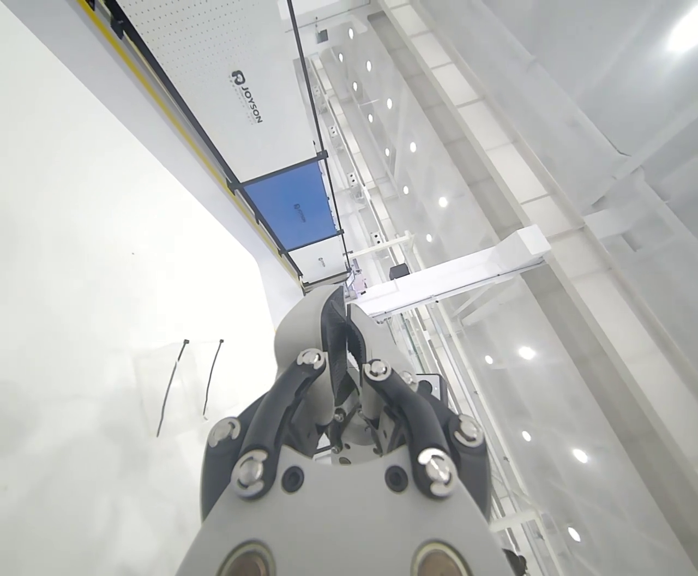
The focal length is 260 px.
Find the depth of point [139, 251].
About 12.5 inches

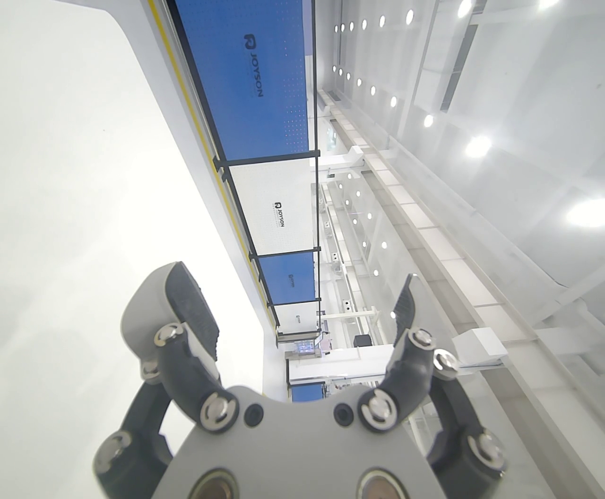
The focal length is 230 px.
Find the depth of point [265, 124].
About 79.5 inches

